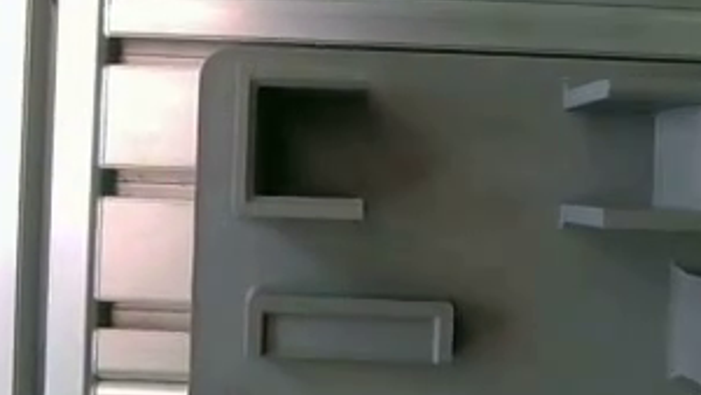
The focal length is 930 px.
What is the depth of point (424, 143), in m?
0.274
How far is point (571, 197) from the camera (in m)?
0.274
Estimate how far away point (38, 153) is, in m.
0.283
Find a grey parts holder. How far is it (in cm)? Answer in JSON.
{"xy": [667, 129], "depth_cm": 26.4}
